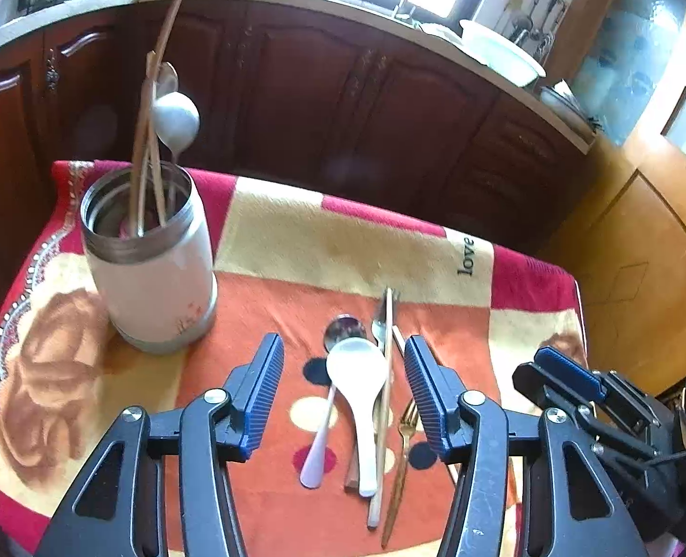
- estimated 3D distance, the spot at (470, 243) to the spot at (466, 435): 33.8 centimeters.
- the spot at (325, 464) camera range: 20.4 centimeters.
- distance from camera to the spot at (466, 435): 6.7 centimeters.
- measured depth of the spot at (470, 243): 36.3 centimeters.
- 3D distance between the spot at (494, 417) and the spot at (339, 191): 107.0 centimeters.
- viewer distance to the spot at (339, 191): 107.2 centimeters.
- the spot at (285, 107) ↔ the spot at (325, 464) distance: 93.5 centimeters.
